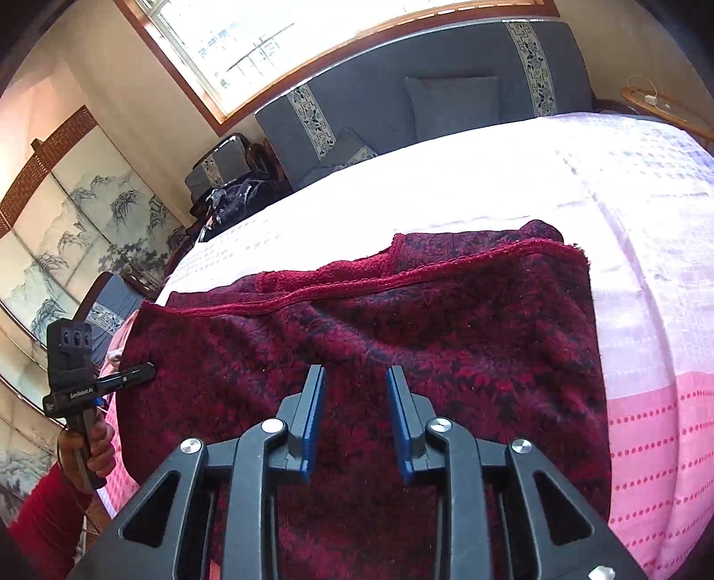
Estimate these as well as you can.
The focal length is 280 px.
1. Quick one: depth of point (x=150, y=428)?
19.8 centimeters.
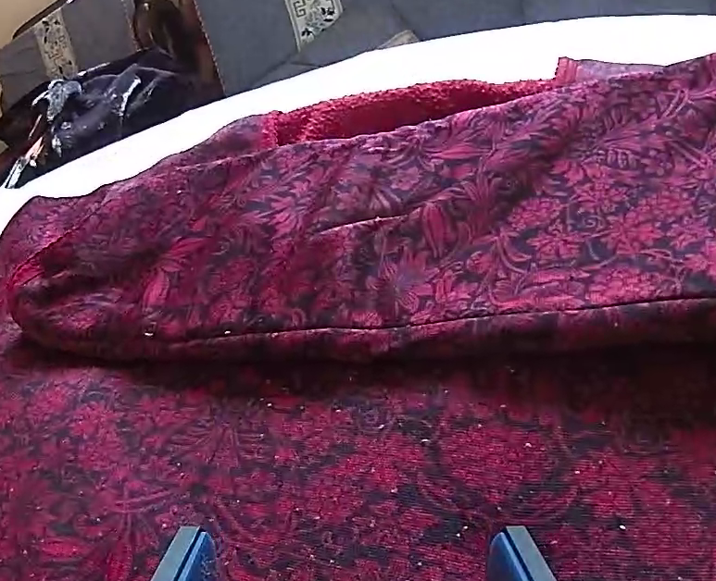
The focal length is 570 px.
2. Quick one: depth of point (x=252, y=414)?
16.0 centimeters.
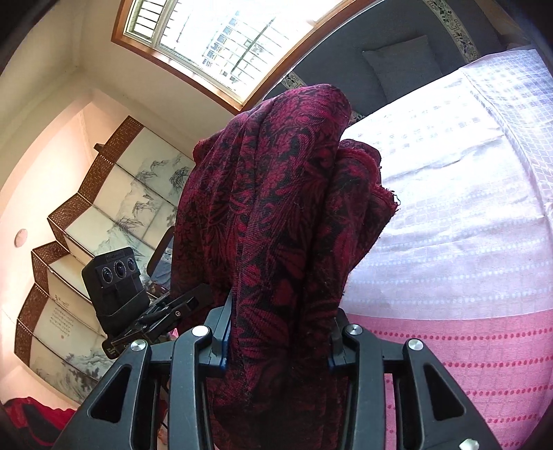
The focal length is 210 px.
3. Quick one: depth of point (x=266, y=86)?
122.3 centimeters.
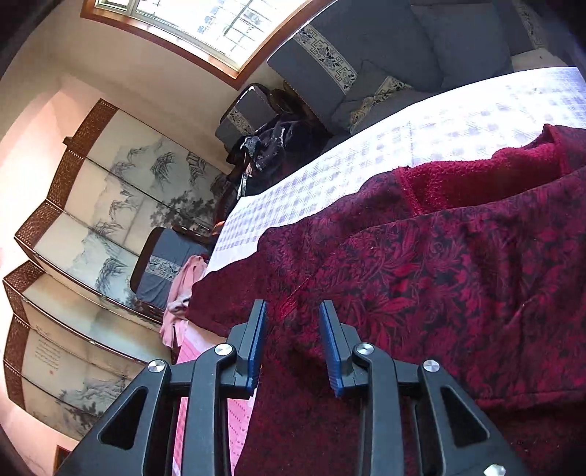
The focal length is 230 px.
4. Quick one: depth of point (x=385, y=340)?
12.6 centimeters.
